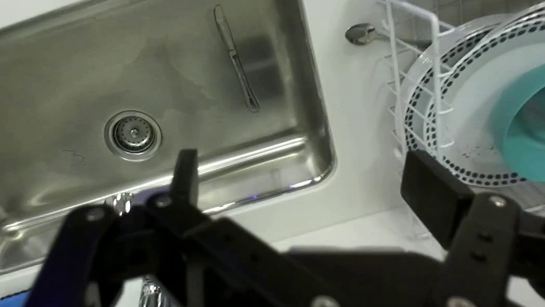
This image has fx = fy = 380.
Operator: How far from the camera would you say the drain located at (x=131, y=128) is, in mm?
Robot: Its depth is about 779 millimeters.
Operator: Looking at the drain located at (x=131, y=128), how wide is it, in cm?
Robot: Just about 11.3 centimeters.
